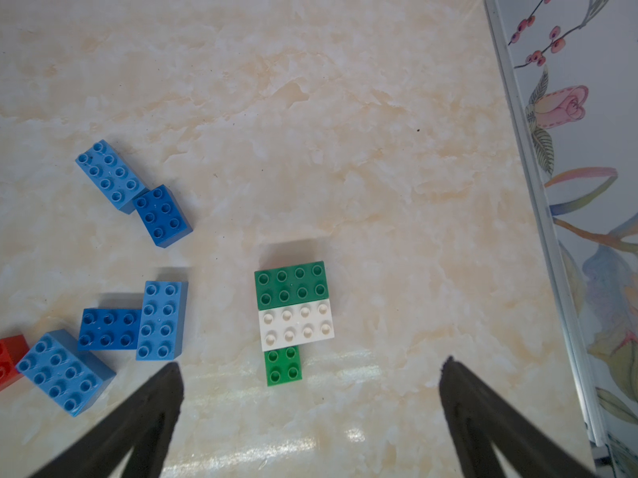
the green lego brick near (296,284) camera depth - 0.24 meters
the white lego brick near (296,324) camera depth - 0.24 meters
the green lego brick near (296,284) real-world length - 0.06 meters
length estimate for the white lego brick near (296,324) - 0.06 meters
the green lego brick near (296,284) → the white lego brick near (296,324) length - 0.03 meters
